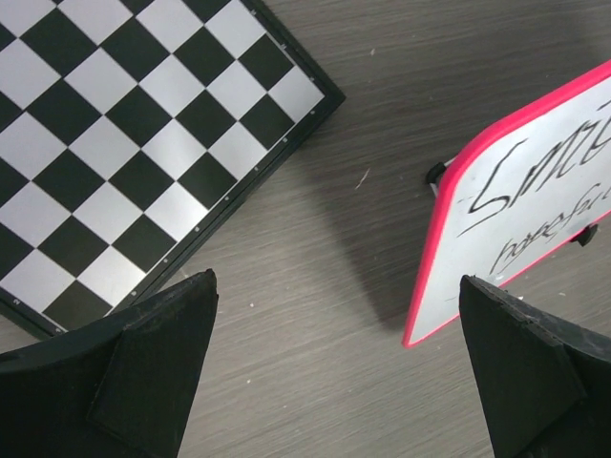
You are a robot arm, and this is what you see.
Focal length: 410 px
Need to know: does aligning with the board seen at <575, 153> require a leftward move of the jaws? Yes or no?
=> no
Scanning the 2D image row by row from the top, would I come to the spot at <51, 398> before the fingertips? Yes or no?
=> No.
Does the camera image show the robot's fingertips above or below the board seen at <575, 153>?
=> In the camera image, the robot's fingertips are below the board seen at <575, 153>.
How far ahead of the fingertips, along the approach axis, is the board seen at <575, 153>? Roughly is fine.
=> 4in or so.
